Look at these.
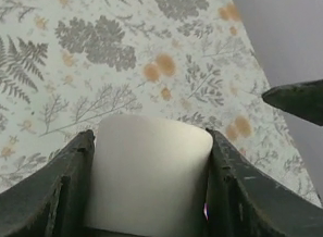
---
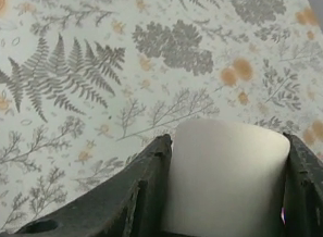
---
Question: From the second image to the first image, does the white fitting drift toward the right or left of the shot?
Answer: left

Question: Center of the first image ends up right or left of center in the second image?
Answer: right

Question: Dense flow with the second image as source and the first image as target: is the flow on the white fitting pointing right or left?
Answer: left

